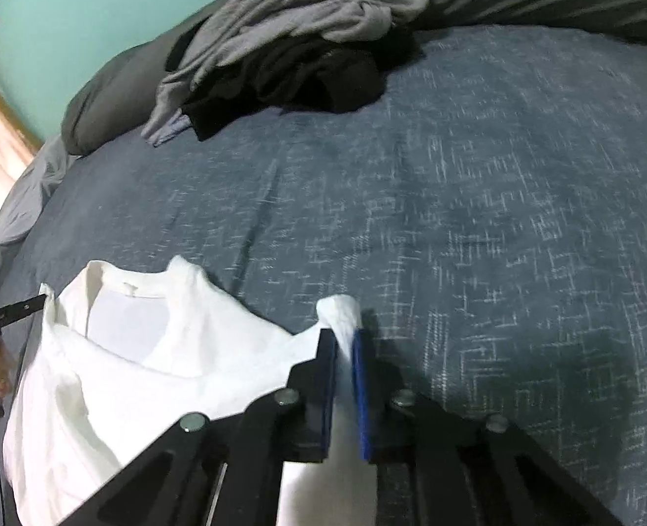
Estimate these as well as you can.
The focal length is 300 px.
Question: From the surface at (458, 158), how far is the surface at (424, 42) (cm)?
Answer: Approx. 28.4cm

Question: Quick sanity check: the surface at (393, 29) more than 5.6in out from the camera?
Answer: Yes

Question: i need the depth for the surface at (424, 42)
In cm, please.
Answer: Approx. 33.0cm

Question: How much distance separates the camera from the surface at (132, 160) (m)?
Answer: Approx. 0.462m

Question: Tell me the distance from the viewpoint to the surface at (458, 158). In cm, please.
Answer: Approx. 18.7cm

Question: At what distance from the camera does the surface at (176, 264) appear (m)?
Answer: Approx. 0.193m

